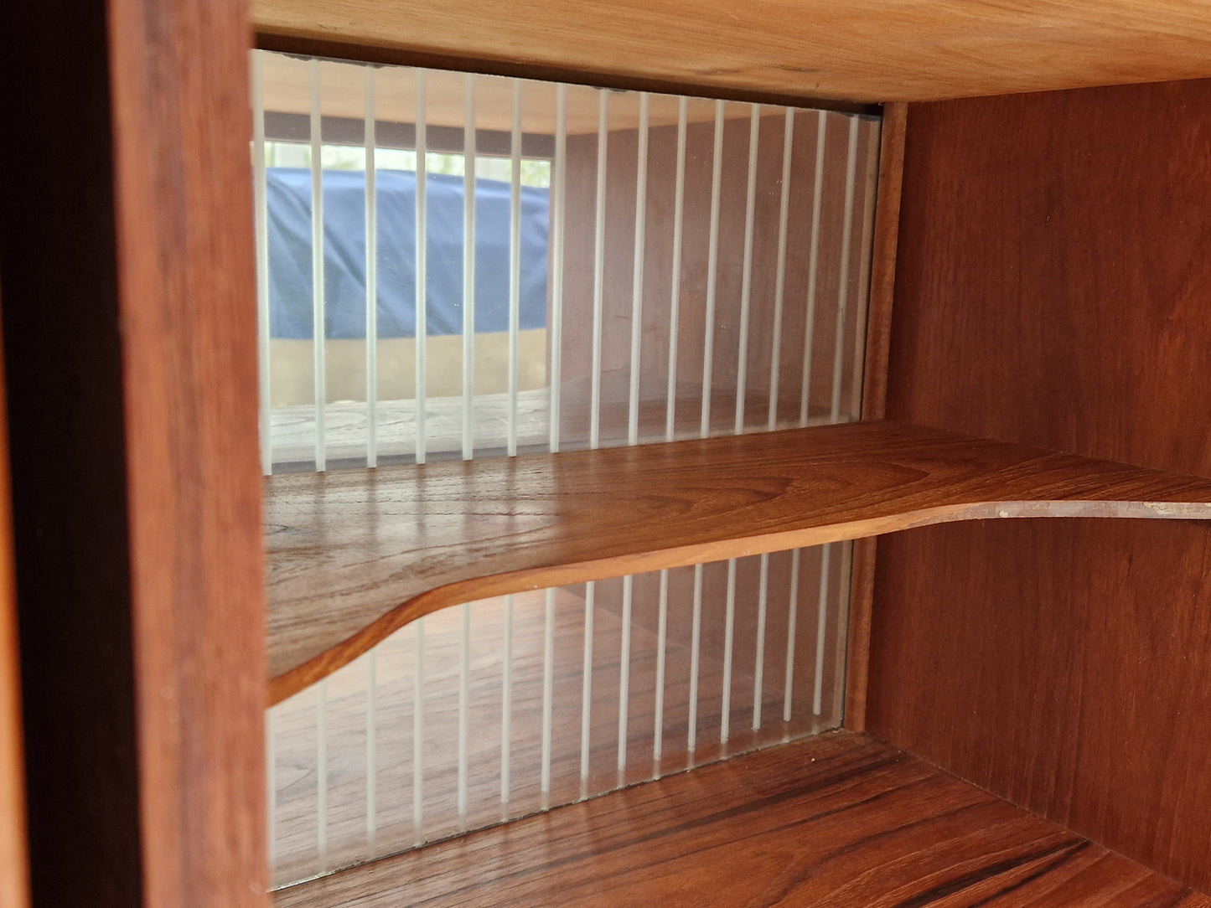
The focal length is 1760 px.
* **Euclidean pixel column 100, row 412–the reeded glass panel at column 549, row 355 (mm):** 446
* **Distance (pixel column 975, row 225, pixel column 154, row 755) (mm):** 667
* **more distant: pixel column 154, row 755 or pixel column 975, row 225:** pixel column 975, row 225
* **the reeded glass panel at column 549, row 355 distance from viewpoint (mm):** 907
* **pixel column 182, row 174 observed depth (mm):** 471
* **pixel column 100, row 412 depth from viewpoint (mm):** 476
